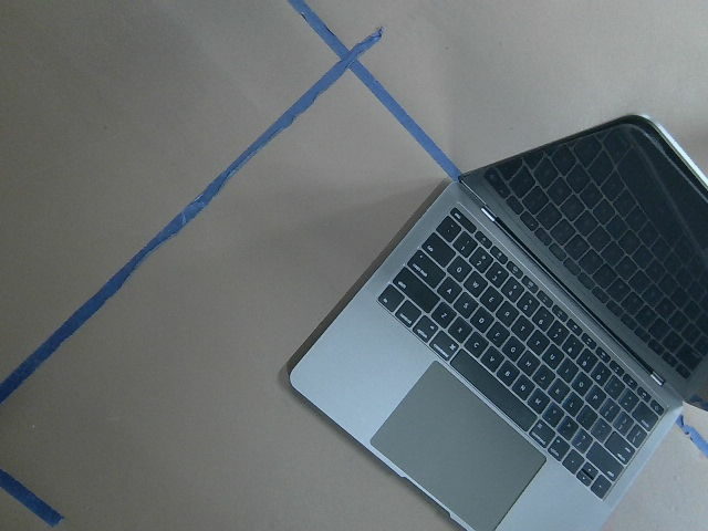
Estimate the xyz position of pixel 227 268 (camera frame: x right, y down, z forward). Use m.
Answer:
(-0.096, 0.000, 0.389)

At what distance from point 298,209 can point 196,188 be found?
77mm

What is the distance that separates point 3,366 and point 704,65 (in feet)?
2.129

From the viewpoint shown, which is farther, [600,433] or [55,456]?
[600,433]

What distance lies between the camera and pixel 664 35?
0.479 meters

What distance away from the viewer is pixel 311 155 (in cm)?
40.4

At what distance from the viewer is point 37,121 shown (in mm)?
361

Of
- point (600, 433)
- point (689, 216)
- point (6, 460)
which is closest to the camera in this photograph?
point (689, 216)

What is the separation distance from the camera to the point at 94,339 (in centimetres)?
36.9

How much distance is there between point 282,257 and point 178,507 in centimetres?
20.1

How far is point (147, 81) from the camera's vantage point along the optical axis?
377 millimetres

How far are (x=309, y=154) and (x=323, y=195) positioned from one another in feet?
0.111

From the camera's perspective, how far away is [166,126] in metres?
0.380

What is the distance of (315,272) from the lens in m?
0.404

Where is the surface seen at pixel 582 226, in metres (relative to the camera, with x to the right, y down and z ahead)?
(0.162, -0.030, 0.367)

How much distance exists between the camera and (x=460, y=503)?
1.407 ft

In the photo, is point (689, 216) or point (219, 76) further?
point (219, 76)

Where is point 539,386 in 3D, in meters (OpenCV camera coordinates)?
(0.161, 0.103, 0.448)

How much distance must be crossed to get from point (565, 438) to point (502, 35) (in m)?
0.355

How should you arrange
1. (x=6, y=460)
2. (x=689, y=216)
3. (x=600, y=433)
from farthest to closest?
(x=600, y=433)
(x=6, y=460)
(x=689, y=216)

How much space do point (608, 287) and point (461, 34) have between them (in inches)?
9.68

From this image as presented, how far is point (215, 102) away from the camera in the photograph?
388 mm

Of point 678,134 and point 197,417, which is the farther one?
point 678,134
